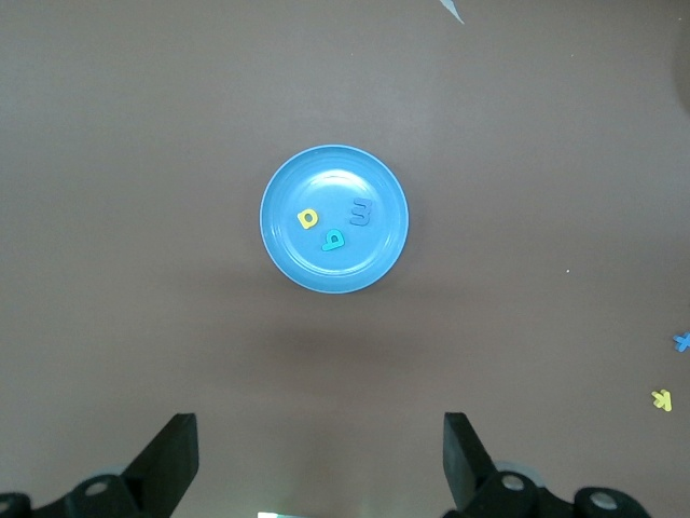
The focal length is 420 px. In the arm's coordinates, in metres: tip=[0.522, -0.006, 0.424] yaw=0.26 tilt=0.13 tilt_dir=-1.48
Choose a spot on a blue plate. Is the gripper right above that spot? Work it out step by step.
Blue plate: pixel (334, 219)
Spot straight below the gripper: (347, 242)
Error right in the picture ≈ -0.017 m
Error up in the picture ≈ 0.033 m
Picture right, in the arm's axes = (cos(yaw), sin(yaw)) = (cos(0.26), sin(0.26)) = (0.966, 0.257)
Picture up, in the arm's axes = (-sin(yaw), cos(yaw)) = (-0.257, 0.966)
Move = error right × picture right + error up × picture up = -0.017 × (0.966, 0.257) + 0.033 × (-0.257, 0.966) = (-0.025, 0.028) m
Target = tip + move = (0.522, -0.006) + (-0.025, 0.028) = (0.497, 0.022) m
Length of the move = √((-0.025)² + 0.028²) = 0.038 m
Lined up (within 0.02 m)? 0.038 ≥ 0.02, so no
